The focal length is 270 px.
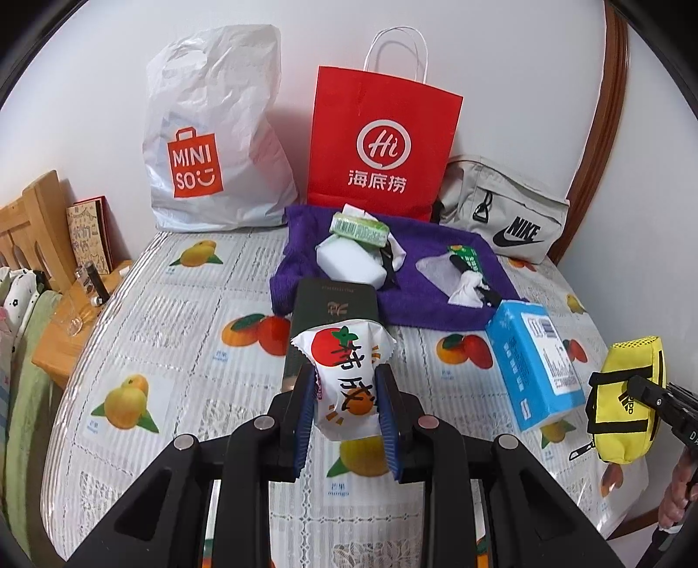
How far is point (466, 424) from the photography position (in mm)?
237

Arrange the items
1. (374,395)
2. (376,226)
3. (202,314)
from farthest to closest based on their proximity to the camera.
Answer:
(376,226) > (202,314) > (374,395)

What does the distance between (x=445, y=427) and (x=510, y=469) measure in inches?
1.04

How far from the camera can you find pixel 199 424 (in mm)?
198

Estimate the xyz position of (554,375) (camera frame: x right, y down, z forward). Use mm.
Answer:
(231, 79, 221)

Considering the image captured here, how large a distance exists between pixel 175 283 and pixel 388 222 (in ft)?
1.131

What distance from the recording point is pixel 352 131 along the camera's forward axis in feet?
1.136

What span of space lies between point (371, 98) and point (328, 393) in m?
0.393

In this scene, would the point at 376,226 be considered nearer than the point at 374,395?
No

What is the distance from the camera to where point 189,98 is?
0.715 feet

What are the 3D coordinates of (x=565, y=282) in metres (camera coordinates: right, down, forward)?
(0.544, -0.051, 0.495)

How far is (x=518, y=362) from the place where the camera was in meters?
0.255

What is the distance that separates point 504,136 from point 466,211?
9.45 inches

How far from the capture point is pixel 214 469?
0.209 feet

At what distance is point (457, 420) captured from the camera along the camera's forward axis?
0.240 metres

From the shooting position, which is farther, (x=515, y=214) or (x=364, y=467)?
(x=515, y=214)

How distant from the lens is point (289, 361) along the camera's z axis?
20.1cm
